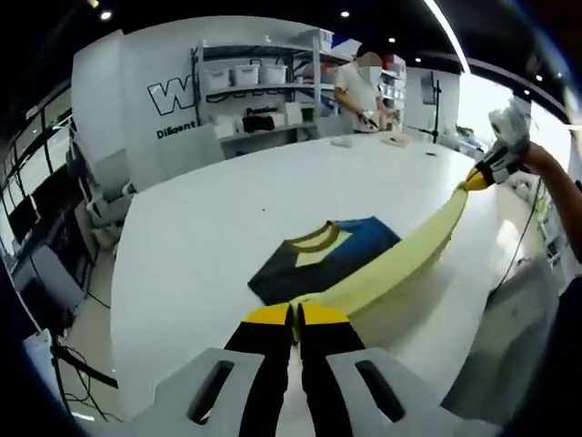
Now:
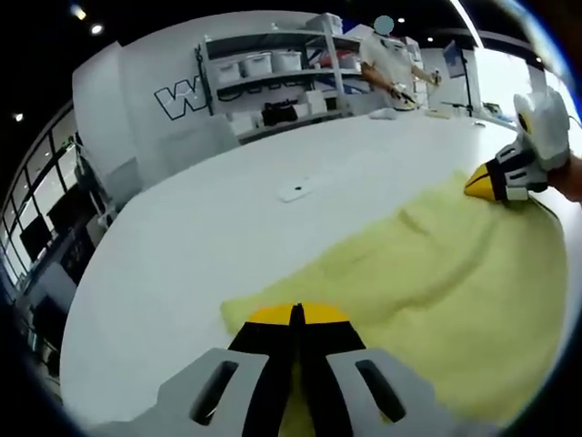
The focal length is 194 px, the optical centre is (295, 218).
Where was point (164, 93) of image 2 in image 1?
[156, 88]
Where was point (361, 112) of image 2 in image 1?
[327, 133]
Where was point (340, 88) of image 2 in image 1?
[318, 102]
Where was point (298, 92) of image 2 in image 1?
[279, 100]
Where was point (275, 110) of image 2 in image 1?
[255, 118]
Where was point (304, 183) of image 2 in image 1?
[267, 207]
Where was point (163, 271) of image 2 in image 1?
[196, 248]
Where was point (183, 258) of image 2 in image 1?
[207, 241]
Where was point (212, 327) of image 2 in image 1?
[228, 266]
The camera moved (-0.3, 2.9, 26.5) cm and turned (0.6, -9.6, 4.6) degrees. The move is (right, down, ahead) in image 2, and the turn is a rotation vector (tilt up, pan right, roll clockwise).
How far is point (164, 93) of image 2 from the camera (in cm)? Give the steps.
Same point in image 1: (156, 88)
Lens distortion: too large to triangulate
Depth ≈ 150.0 cm
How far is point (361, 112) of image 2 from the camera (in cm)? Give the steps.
Same point in image 1: (327, 133)
Lens distortion: too large to triangulate
Depth ≈ 104.3 cm
